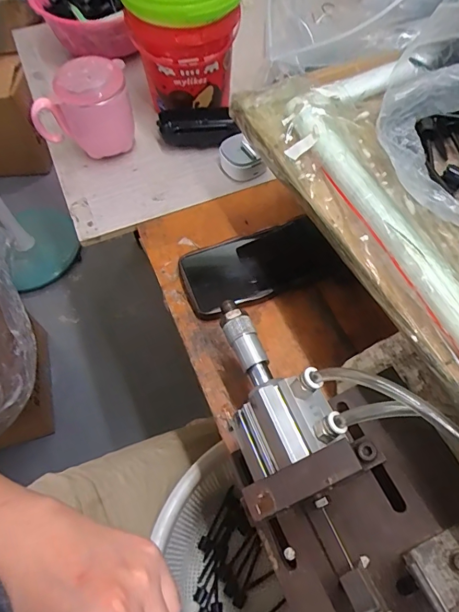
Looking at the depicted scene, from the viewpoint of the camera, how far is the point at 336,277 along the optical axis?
42.4 centimetres

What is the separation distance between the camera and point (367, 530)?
28.3cm

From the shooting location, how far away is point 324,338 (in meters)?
0.40

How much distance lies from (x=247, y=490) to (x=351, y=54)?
422 millimetres

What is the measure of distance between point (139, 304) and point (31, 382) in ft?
1.37

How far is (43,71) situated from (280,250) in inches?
21.05

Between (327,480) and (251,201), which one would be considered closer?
(327,480)

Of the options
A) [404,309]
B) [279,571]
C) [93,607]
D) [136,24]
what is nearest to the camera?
[93,607]

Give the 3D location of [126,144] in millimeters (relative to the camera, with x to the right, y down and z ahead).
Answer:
(-128, -201, 520)

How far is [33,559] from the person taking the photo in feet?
0.80

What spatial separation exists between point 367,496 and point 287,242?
0.25 metres

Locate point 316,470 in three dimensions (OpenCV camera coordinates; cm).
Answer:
(5.1, 9.5, 24.2)

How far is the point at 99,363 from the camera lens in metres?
1.19

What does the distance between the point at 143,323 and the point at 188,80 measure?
2.604 ft

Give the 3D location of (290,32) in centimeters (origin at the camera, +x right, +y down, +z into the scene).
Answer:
(6.9, -31.2, 46.9)

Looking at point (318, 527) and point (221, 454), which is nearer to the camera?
point (318, 527)

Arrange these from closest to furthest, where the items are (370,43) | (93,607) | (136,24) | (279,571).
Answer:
(93,607), (279,571), (370,43), (136,24)

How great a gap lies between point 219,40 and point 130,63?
8.25 inches

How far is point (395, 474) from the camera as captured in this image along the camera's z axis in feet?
0.95

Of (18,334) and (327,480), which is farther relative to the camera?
(18,334)

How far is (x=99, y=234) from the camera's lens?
1.558 ft

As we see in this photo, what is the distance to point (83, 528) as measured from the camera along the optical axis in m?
0.26

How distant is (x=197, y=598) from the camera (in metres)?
0.54
